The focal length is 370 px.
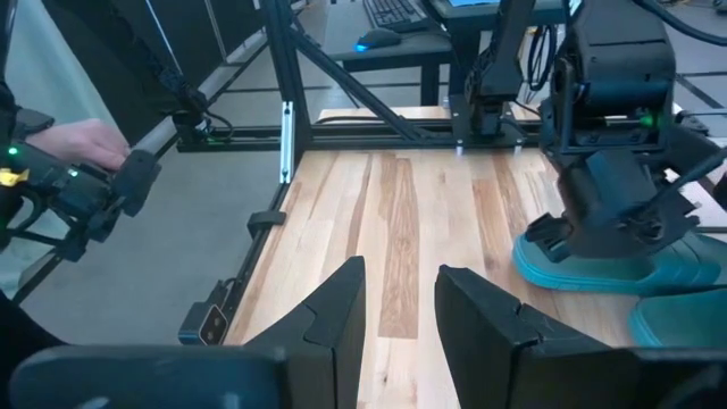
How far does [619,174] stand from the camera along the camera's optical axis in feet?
0.90

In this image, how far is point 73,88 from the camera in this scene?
6.674 ft

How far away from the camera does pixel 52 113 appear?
193.2cm

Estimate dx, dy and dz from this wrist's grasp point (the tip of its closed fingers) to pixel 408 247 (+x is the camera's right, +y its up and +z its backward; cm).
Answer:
(5.3, -3.9, -42.4)

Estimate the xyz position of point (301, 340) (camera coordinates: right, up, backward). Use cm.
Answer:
(-1.0, -2.2, -6.0)

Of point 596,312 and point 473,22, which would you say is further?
point 473,22

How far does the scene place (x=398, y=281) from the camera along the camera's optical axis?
0.49 meters

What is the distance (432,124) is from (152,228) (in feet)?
5.89

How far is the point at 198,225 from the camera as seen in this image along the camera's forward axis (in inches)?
77.35

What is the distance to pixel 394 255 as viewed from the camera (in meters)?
0.52

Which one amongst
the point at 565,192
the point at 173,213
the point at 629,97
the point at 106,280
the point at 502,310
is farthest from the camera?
the point at 173,213

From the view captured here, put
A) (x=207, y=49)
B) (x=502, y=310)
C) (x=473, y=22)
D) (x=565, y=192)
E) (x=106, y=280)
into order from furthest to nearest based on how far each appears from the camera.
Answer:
(x=207, y=49) > (x=106, y=280) > (x=473, y=22) > (x=565, y=192) > (x=502, y=310)

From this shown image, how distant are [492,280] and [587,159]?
22.7 centimetres

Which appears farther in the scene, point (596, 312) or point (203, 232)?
point (203, 232)

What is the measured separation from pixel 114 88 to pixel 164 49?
24.79 inches

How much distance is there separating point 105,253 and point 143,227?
8.57 inches

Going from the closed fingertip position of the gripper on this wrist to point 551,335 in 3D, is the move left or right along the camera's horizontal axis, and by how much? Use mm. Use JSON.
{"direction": "right", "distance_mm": 21}

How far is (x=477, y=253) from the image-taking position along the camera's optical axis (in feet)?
1.68

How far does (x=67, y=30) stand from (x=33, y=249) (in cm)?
126.1

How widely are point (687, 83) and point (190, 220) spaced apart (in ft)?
11.23

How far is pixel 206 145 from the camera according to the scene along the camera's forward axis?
31.07 inches

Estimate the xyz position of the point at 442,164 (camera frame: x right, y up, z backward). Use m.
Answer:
(0.144, 0.079, -0.681)

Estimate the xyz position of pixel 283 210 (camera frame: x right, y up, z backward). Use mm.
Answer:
(-136, -6, -622)

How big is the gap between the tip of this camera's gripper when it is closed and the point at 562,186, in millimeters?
261

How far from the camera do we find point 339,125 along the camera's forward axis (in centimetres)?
79.3

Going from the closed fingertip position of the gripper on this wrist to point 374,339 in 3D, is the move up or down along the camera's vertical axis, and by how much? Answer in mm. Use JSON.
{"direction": "down", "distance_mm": 136}

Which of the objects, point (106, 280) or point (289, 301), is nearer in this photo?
point (289, 301)
